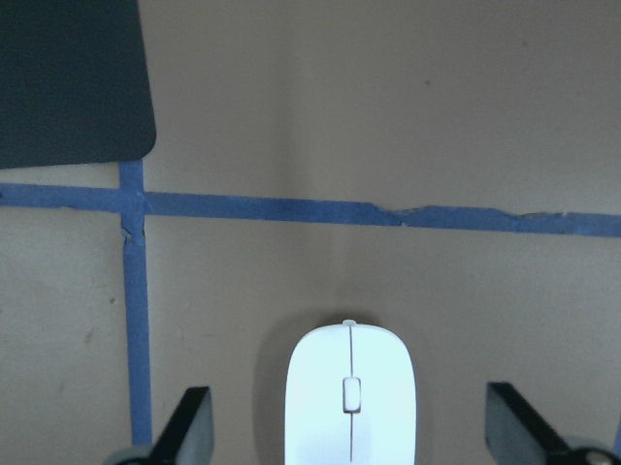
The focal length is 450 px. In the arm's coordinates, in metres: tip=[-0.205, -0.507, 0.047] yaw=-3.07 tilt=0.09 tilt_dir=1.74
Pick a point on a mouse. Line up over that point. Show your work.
Mouse: at (350, 392)
Spot straight below the gripper: (340, 357)
Offset right in the picture ≈ 0.004 m
Offset up in the picture ≈ -0.013 m
Picture right, in the arm's axes = (cos(yaw), sin(yaw)) = (cos(-3.07), sin(-3.07)) = (-0.997, -0.072)
Picture up, in the arm's axes = (-sin(yaw), cos(yaw)) = (0.072, -0.997)
Move = offset right × picture right + offset up × picture up = 0.004 × (-0.997, -0.072) + (-0.013) × (0.072, -0.997) = (-0.005, 0.013) m
New position = tip + move = (-0.205, -0.507) + (-0.005, 0.013) = (-0.210, -0.494) m
Length of the move = √((-0.005)² + 0.013²) = 0.014 m
Already lined up (within 0.02 m)? 0.014 < 0.02, so yes
